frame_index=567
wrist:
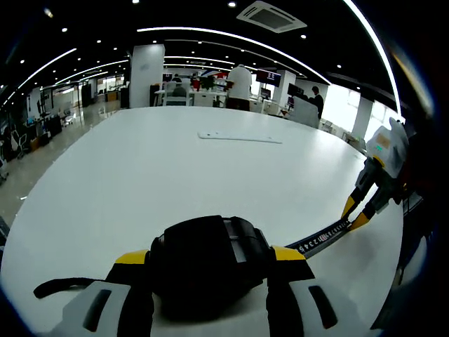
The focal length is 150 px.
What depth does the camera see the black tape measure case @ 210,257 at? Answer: 0.07 m
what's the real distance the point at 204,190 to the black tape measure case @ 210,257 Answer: 0.16 m
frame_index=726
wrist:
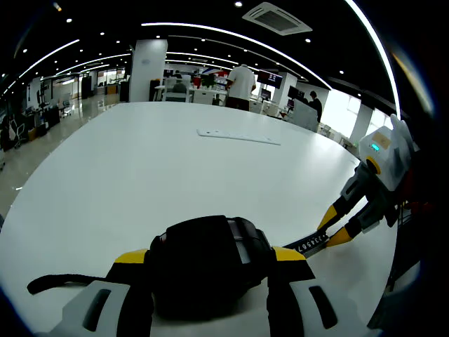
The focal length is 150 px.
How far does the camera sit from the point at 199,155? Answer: 0.31 m
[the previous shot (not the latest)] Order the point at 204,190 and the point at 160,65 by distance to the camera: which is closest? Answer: the point at 204,190
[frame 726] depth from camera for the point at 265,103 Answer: 4.05 m
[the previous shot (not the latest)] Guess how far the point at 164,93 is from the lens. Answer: 3.20 m
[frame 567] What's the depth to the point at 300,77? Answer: 4.87 m
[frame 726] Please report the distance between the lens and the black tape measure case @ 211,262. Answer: 0.07 m
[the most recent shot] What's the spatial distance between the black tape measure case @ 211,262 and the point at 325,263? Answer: 0.18 m
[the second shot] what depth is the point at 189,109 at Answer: 0.66 m
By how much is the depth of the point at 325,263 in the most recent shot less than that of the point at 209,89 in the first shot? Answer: 3.39 m
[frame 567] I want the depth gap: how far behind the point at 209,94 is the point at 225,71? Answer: 2.27 m
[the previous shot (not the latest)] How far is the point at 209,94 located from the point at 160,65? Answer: 2.65 m
